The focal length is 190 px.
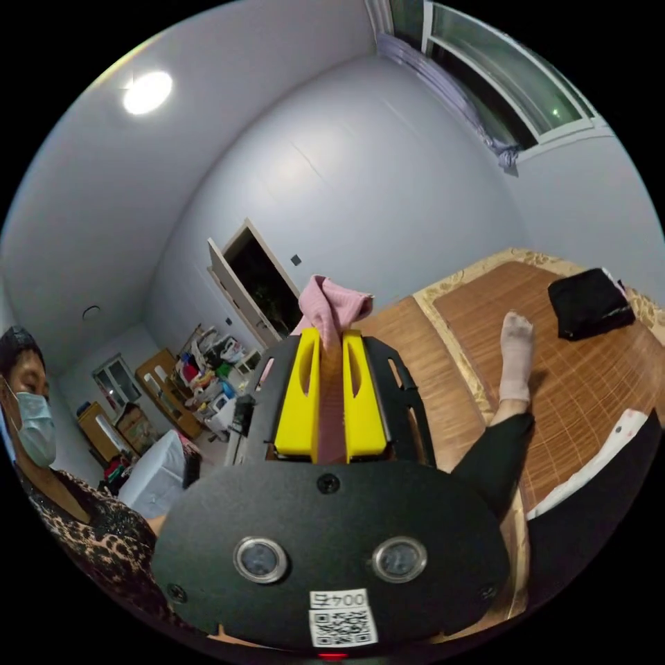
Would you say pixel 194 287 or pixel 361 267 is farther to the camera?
pixel 194 287

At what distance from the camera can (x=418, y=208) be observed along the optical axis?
1.65 m

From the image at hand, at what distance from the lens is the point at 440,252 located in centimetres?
180.2

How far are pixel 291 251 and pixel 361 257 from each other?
2.887ft

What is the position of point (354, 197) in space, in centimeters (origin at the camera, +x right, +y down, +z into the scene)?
(25.4, -151.1, 178.0)

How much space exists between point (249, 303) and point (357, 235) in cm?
147.0

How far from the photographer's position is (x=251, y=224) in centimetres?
220.2

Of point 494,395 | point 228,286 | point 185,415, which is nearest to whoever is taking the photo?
point 494,395

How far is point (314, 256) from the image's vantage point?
2.21 m

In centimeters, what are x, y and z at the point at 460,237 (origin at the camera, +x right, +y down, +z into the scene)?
(140.2, -107.6, 165.0)

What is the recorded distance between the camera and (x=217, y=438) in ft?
10.52

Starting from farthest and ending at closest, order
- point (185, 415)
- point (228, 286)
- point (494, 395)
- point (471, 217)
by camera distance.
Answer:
point (185, 415) > point (228, 286) > point (471, 217) > point (494, 395)

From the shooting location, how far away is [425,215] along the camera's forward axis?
65.57 inches

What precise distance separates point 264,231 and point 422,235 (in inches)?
75.45

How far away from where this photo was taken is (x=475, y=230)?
1558 millimetres

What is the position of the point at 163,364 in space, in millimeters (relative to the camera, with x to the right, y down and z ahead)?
(-4395, 697, 3913)

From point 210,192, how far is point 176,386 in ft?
13.74

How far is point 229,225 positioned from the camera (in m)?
2.27

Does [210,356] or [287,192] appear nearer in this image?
[287,192]

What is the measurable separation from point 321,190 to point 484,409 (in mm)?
2389

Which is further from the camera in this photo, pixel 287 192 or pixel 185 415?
pixel 185 415

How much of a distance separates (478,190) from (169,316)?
5.86 meters

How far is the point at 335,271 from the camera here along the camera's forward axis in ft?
7.32
